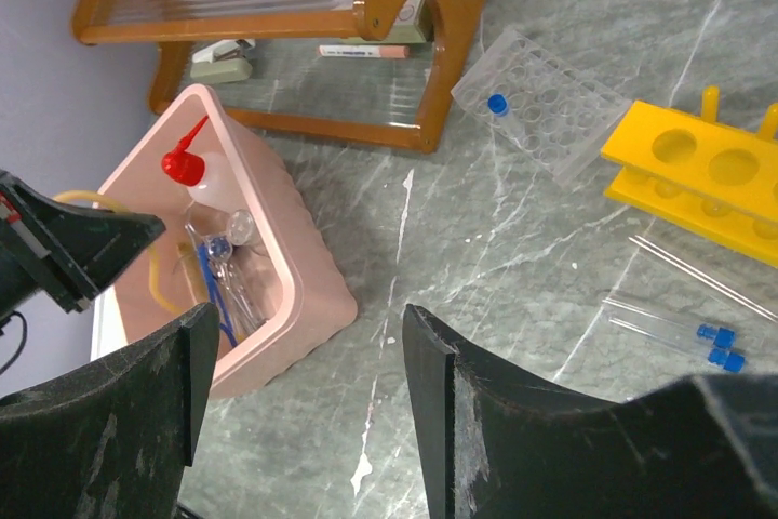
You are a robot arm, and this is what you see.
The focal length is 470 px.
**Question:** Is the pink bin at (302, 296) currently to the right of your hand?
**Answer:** nope

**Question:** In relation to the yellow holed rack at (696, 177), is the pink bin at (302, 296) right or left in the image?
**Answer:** left

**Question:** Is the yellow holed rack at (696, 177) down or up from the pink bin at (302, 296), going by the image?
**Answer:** up

